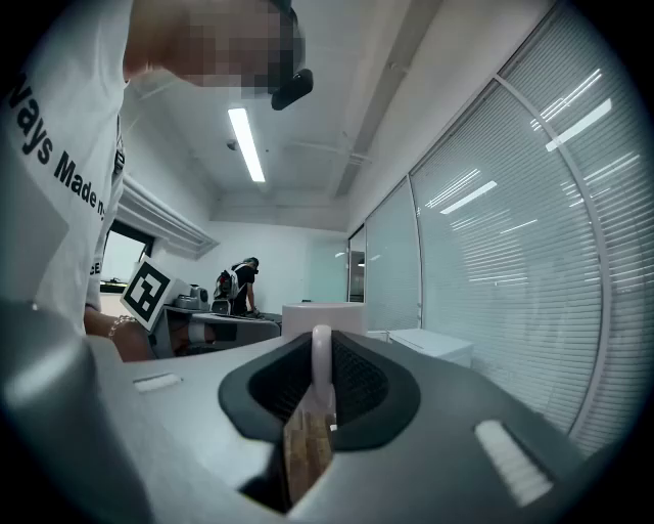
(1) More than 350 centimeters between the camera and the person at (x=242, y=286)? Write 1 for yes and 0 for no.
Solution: 0
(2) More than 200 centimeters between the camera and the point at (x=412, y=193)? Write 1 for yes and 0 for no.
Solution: 0
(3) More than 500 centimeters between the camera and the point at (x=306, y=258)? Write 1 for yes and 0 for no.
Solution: 0
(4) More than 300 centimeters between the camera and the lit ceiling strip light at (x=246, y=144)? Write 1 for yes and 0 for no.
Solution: 0
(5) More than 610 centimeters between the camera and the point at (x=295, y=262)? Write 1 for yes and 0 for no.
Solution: 0
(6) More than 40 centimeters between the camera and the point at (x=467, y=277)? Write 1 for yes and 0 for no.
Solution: 1
